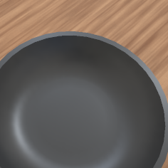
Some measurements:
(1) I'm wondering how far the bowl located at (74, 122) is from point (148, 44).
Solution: 7.6 centimetres.
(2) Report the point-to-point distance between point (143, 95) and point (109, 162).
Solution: 4.0 centimetres.
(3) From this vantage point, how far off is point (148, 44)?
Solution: 18.3 centimetres.
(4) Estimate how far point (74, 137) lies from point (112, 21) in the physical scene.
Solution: 8.8 centimetres.
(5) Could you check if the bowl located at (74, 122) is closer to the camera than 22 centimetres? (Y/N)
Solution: Y.
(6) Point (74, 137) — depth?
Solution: 14.4 centimetres.
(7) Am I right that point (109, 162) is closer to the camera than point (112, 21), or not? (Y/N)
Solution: Y.
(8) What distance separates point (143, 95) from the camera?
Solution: 15.1 centimetres.
